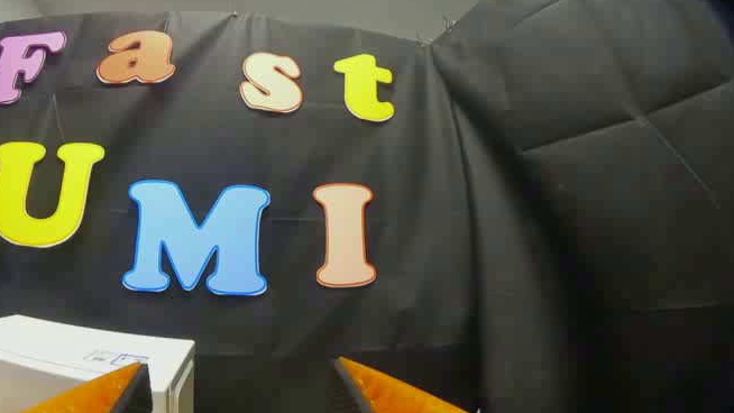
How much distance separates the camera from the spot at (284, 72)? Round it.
It's 101 cm away.
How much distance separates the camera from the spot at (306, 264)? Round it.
It's 85 cm away.
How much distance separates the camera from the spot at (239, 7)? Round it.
It's 204 cm away.
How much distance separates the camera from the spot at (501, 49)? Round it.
It's 84 cm away.
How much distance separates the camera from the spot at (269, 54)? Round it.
It's 102 cm away.
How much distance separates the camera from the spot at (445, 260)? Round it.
It's 97 cm away.
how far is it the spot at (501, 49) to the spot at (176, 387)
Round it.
About 107 cm.
